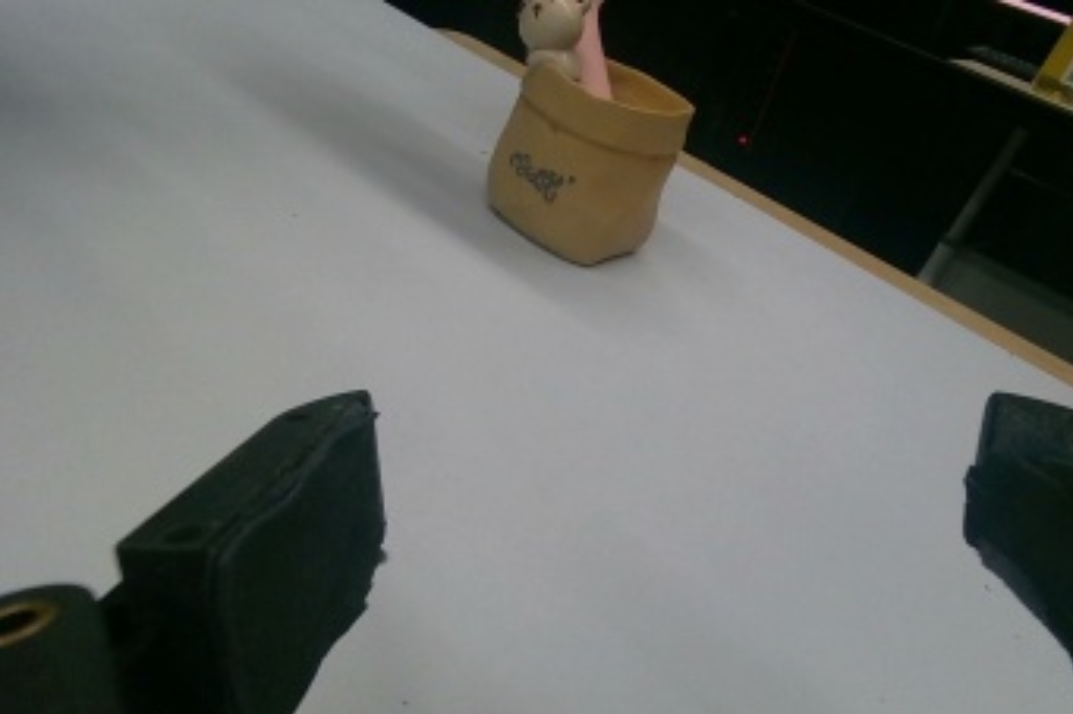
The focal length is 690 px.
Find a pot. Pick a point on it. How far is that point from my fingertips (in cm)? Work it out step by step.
Where the fingertips would meet: pixel (669, 417), depth ≈ 11.2 cm
Pot: pixel (586, 155), depth ≈ 29.4 cm
Ahead = object depth - fingertip depth = 29.4 - 11.2 = 18.2 cm
Right of the fingertips ≈ -2.1 cm
Down from the fingertips ≈ -10.2 cm
Total distance = √(ahead² + right² + down²) = √(18.2² + (-2.1)² + (-10.2)²) = 21.0 cm
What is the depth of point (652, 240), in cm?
37.2
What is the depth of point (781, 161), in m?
1.743
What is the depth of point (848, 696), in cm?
17.7
